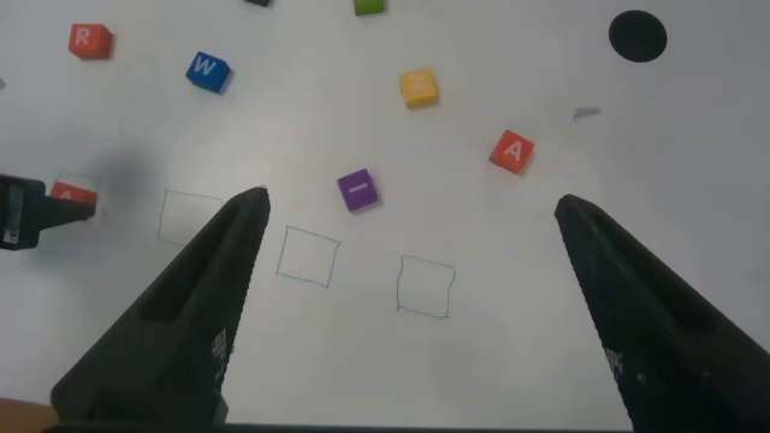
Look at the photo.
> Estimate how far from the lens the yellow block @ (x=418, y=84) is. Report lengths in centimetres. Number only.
37.3
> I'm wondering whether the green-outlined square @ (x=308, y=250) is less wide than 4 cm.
no
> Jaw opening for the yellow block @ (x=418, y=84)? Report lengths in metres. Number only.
0.032
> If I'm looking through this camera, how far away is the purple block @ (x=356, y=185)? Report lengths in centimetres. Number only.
35.7
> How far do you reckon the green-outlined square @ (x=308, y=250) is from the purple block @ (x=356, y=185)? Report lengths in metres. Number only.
0.075
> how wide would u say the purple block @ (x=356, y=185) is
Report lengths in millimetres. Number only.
28
